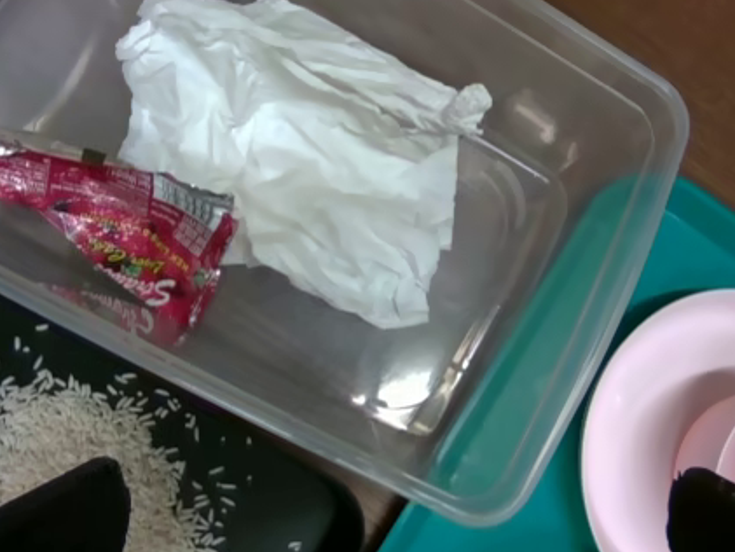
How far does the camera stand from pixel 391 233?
26.6 cm

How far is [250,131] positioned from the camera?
0.274 m

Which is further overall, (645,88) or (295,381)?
(295,381)

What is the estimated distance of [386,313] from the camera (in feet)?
0.909

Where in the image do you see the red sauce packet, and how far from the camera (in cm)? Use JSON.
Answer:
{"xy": [86, 219], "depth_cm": 26.6}

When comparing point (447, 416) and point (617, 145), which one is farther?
point (447, 416)

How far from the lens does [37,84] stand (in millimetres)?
292

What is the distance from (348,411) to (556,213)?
0.155 meters

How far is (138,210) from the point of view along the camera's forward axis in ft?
0.873

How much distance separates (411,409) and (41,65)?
25.4 cm

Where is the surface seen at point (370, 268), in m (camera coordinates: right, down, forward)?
(0.002, -0.003, 0.263)

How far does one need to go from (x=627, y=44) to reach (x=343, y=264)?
0.756 ft

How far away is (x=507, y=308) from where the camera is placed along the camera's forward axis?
303mm

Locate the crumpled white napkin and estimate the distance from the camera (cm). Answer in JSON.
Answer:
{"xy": [306, 140], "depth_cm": 27.8}

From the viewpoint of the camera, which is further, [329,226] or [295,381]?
[295,381]

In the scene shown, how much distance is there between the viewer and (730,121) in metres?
0.339

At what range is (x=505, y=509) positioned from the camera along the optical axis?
186 mm

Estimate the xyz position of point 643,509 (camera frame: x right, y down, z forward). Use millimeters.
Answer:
(149, 126, 293)

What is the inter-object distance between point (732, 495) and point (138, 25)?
0.863 ft
